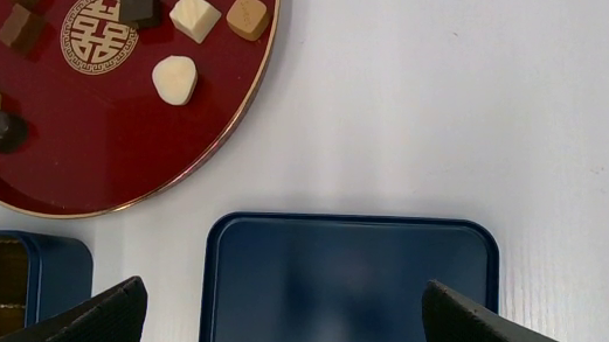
**Question:** Once the image is turned upside down by a half-turn rotation, is the gold emblem on the left or right of the white cube at pixel <193, 15>?
**Answer:** right

**Question:** Suppose you trimmed away the left half of the picture. Would most of the dark cube at pixel <139, 1> remain?
**Answer:** no

**Question:** Seen from the reverse side of a transparent slide of this photo, which side of the gold emblem is the white cube at pixel <193, 15> on: right or left?
**Answer:** left

**Question:** Which way should the dark cube at pixel <139, 1> slide to get closer to the centre of the photo, right or left?
**Answer:** right

**Question:** If the camera pans steadily, which direction, left or right, makes the plate at pixel <105, 145> drop out of view soonest?
**Answer:** right

